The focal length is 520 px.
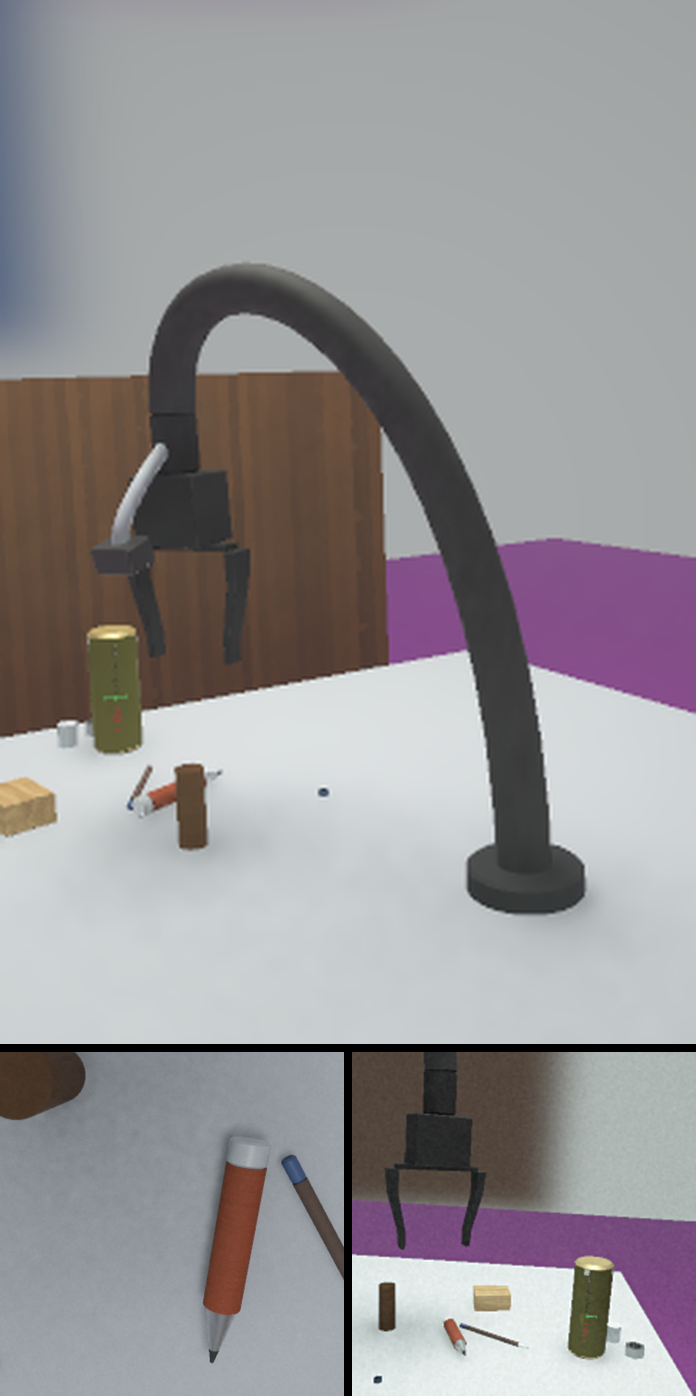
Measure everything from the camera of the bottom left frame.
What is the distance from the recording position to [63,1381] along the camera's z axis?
0.275 meters

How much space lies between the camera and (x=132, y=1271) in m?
0.256

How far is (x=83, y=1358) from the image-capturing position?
0.271 meters

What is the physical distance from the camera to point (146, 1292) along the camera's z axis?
26.0cm

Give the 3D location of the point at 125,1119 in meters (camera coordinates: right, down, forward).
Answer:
(-0.021, -0.047, 0.234)

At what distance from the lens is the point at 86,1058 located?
22.6 centimetres

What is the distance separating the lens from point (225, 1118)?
0.234 meters

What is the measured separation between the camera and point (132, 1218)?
0.248 meters

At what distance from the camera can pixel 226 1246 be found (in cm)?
23.4

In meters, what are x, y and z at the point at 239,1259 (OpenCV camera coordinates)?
(0.030, 0.016, 0.236)

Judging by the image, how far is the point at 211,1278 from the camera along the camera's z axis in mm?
242

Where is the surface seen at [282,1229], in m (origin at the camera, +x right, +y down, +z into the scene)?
(0.053, 0.003, 0.250)
